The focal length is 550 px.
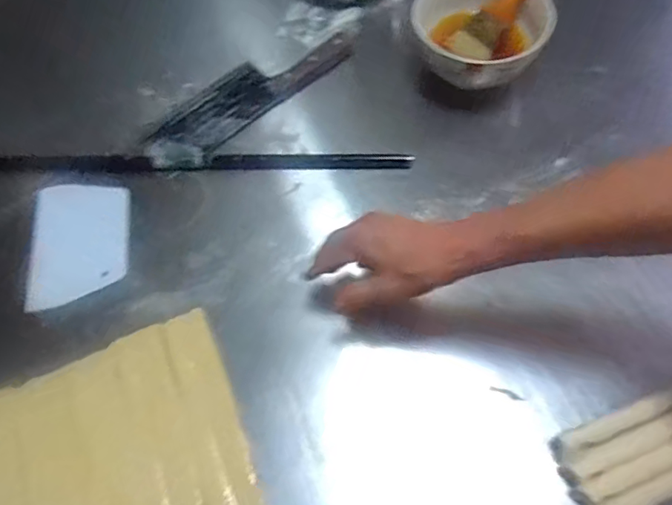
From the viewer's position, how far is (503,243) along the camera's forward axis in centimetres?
38.1

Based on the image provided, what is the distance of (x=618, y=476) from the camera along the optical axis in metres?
0.445

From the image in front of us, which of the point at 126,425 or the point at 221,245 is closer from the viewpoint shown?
the point at 126,425

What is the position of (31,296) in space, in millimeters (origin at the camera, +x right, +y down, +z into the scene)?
(-320, 46, 578)

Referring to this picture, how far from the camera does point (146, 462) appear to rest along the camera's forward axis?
497 millimetres

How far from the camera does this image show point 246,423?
50.8 cm

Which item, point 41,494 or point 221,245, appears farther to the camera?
point 221,245

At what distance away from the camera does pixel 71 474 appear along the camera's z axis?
0.493 m

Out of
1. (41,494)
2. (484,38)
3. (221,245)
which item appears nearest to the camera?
(41,494)

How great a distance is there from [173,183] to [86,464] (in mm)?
303

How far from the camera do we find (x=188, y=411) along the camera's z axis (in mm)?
515

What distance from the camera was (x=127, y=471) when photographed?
1.622 feet

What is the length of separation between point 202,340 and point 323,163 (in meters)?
0.240

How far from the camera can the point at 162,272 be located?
1.901 feet

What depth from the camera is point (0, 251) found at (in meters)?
0.600

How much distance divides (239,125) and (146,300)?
0.237 m

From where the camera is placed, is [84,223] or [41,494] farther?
[84,223]

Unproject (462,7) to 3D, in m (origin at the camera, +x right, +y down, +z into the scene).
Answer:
(0.156, -0.302, 0.680)

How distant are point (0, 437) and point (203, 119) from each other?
401mm

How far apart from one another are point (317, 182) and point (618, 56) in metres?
0.410

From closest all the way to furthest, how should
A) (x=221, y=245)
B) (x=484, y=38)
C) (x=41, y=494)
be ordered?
(x=41, y=494) → (x=221, y=245) → (x=484, y=38)

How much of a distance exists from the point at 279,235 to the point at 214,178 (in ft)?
0.343

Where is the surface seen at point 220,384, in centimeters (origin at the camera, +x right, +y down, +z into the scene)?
(-11.0, 12.5, 52.4)
